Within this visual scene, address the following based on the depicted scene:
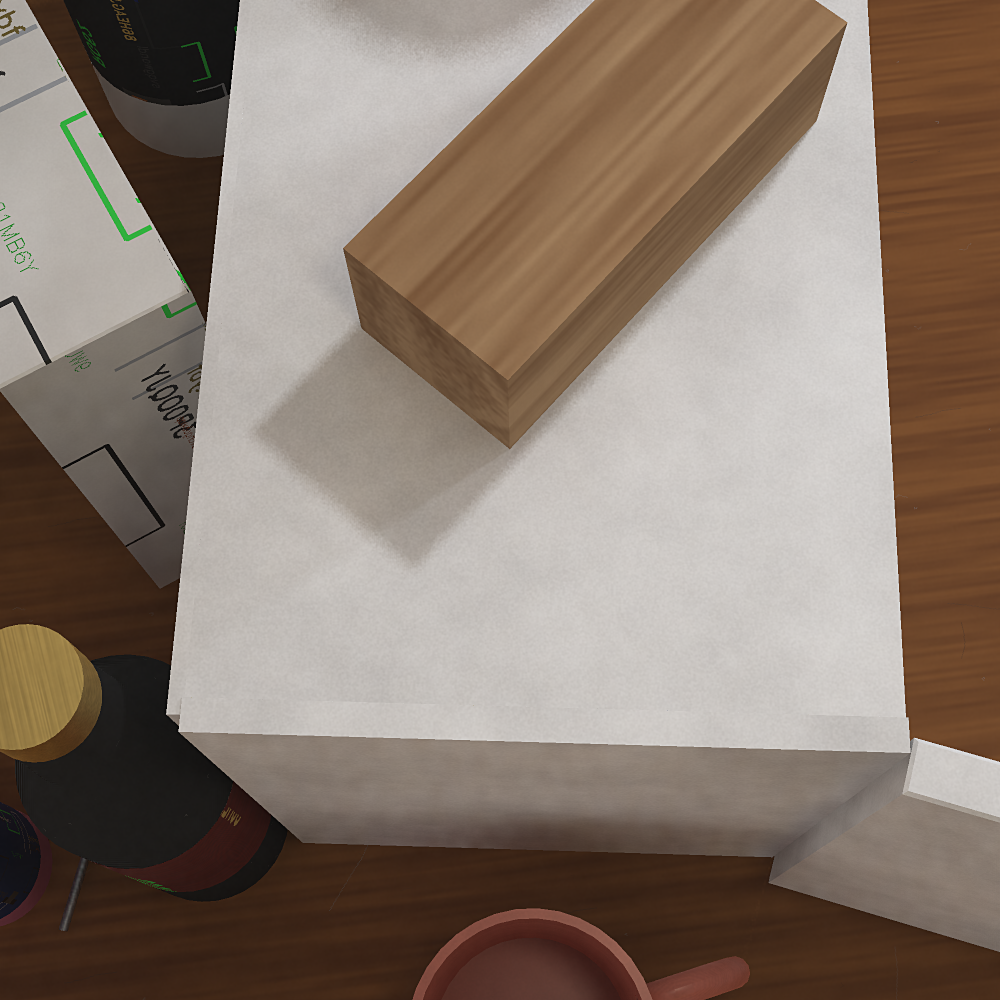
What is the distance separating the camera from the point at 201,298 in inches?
25.79

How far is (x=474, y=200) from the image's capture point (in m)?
0.37

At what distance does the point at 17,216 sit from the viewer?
0.44 m

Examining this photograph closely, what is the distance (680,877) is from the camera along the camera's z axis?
0.57 meters

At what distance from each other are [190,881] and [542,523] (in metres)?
0.21

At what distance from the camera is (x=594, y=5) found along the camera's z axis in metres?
0.39

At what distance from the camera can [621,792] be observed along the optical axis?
0.44 m

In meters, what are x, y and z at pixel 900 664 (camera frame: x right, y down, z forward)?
(0.097, 0.040, 0.376)

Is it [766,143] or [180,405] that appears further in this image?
[180,405]

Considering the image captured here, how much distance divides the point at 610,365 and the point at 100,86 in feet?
1.26

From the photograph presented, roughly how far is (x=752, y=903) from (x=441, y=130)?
1.008 feet

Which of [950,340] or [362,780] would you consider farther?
[950,340]

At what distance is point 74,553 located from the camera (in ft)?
2.03

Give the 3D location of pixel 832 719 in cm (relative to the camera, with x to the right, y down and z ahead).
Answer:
(7.9, 5.2, 37.1)

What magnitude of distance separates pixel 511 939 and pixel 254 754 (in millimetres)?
198

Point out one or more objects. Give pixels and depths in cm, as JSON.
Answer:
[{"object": "block", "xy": [585, 193], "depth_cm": 37.0}]

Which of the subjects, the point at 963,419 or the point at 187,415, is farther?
the point at 963,419

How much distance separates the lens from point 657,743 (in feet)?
1.21
